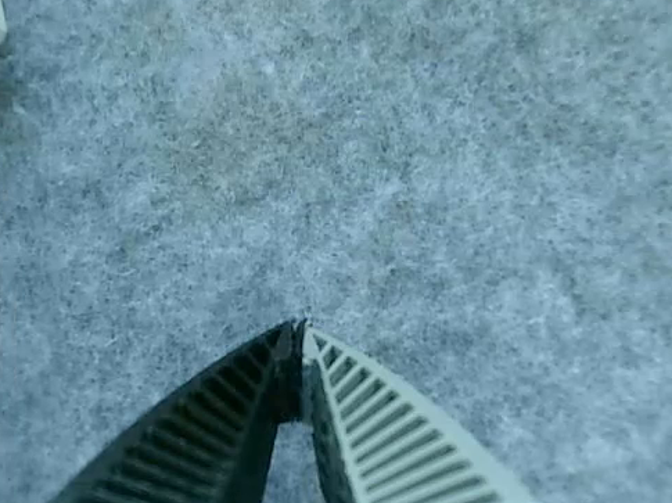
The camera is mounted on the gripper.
Relative to the camera, the spot at (150, 99) sits at a depth of 14 centimeters.
The distance from the camera to the spot at (582, 230) is 12 centimeters.
The camera is separated from the spot at (89, 306) by 14 centimeters.
